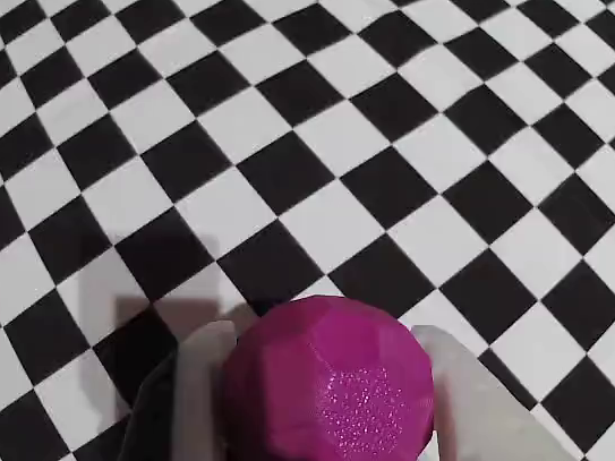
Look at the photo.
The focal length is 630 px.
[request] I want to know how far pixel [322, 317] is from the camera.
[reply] approximately 10cm
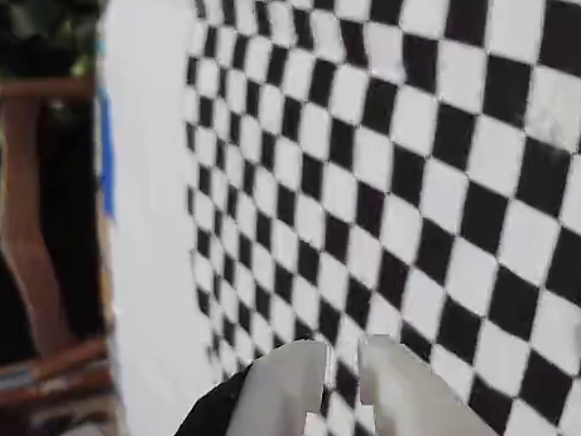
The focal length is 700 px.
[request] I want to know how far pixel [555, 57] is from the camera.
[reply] approximately 17cm
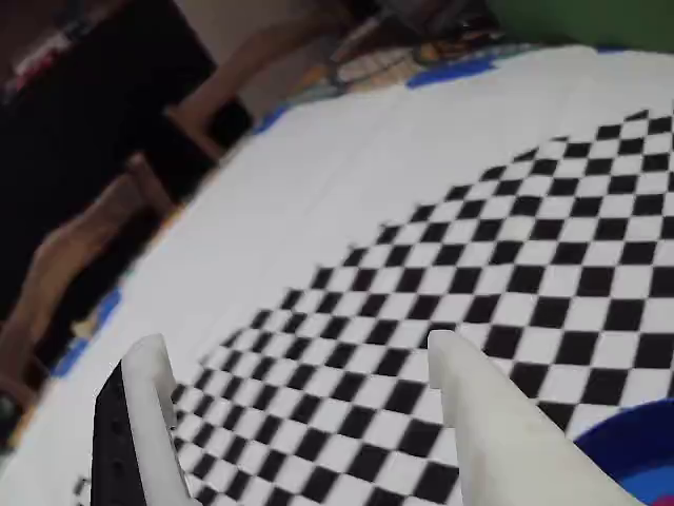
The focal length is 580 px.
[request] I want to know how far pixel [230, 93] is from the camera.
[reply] approximately 92cm
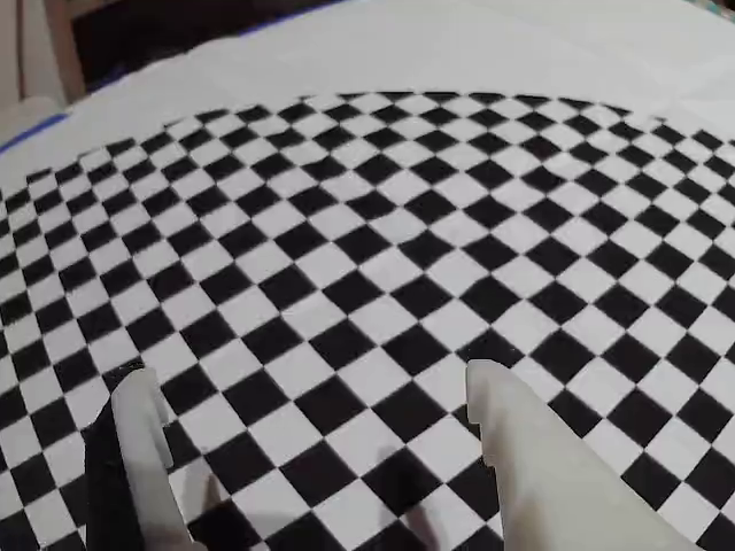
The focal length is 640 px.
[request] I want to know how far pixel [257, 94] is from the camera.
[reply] approximately 39cm
